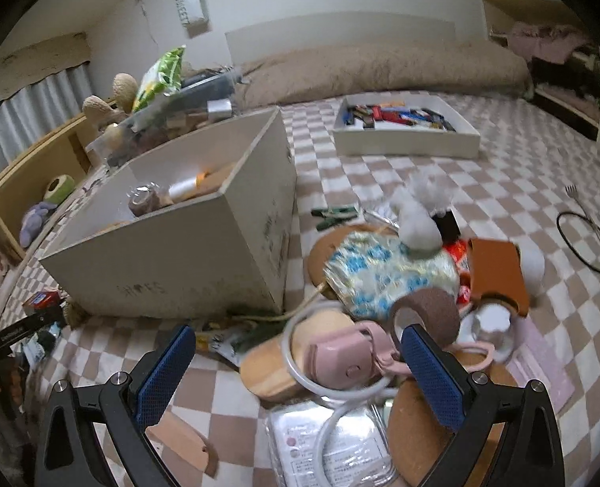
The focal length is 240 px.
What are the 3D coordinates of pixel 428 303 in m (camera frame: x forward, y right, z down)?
(0.115, 0.069, 0.031)

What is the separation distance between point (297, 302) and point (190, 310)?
0.10m

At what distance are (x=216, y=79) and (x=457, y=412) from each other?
50.9 cm

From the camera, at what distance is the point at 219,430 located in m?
0.13

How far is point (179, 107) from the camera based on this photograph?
38.6 centimetres

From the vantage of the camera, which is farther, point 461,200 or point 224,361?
point 461,200

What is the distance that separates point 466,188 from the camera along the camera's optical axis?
0.28 metres

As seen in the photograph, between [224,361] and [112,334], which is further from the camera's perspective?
[112,334]

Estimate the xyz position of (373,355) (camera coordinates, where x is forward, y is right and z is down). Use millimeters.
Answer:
(134, 45, 68)

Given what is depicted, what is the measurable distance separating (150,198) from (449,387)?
1.207ft

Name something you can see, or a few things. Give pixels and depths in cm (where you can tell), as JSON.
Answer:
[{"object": "brown tape roll", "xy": [428, 312], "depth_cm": 11.1}, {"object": "white ring", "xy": [298, 375]}, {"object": "blue-flowered packet", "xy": [389, 276], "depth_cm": 17.2}, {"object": "shallow white tray", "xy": [408, 146], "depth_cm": 36.4}, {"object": "white plush", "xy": [418, 221], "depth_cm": 18.7}, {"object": "orange sleeve", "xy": [496, 276], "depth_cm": 13.6}]

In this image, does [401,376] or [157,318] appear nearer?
[401,376]

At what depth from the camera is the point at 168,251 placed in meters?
0.15

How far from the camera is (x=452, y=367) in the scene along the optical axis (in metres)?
0.07

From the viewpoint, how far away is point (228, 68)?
17.10 inches

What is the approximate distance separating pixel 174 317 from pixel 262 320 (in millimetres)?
100

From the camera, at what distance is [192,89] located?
35.1cm

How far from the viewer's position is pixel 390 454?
91 mm
